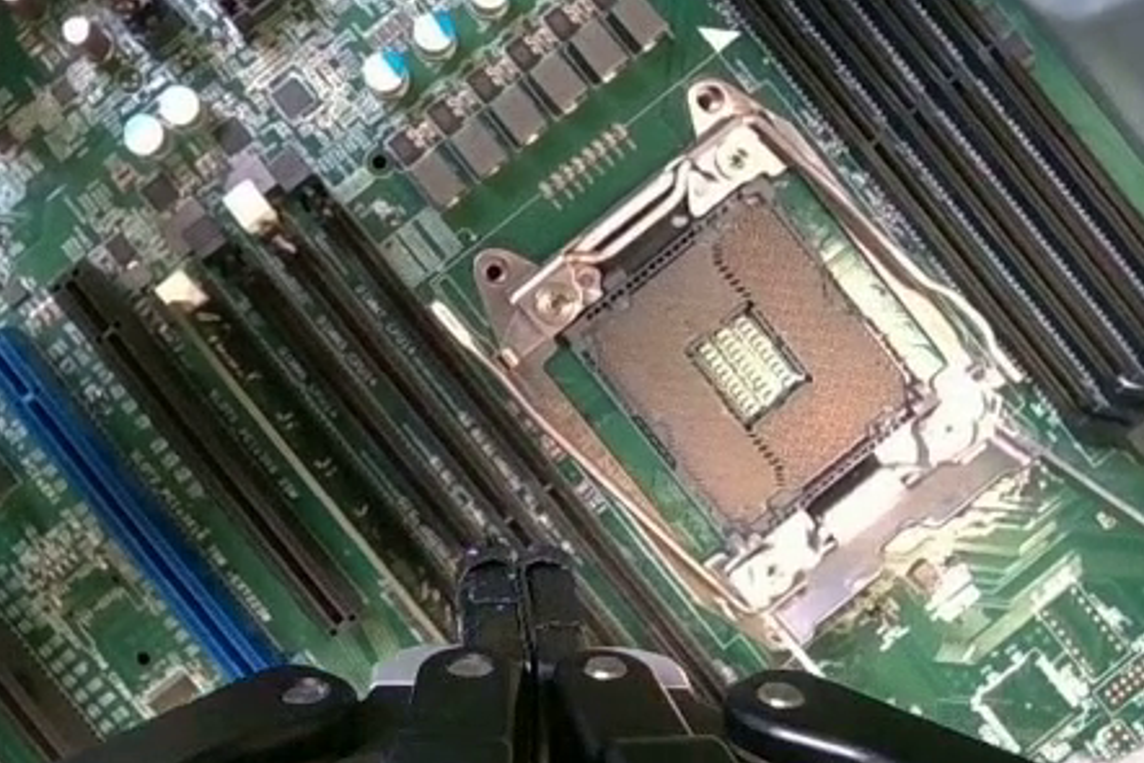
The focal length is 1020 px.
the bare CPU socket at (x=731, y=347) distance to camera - 8.2 inches
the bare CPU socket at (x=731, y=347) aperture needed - 1.9 inches
